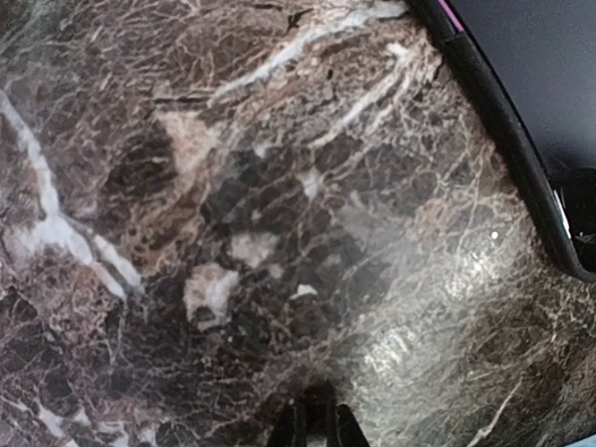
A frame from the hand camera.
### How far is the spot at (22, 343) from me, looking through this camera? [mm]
The depth of the spot at (22, 343) is 85 mm.

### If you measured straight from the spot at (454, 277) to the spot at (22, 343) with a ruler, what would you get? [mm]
The distance separating the spot at (454, 277) and the spot at (22, 343) is roughly 119 mm.

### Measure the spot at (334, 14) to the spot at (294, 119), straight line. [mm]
The spot at (334, 14) and the spot at (294, 119) sit about 28 mm from each other.

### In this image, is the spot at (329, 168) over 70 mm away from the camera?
Yes.

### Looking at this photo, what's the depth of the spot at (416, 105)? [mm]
The distance between the lens and the spot at (416, 105) is 89 mm.

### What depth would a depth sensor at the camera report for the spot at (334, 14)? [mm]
Seen from the camera, the spot at (334, 14) lies at a depth of 84 mm.

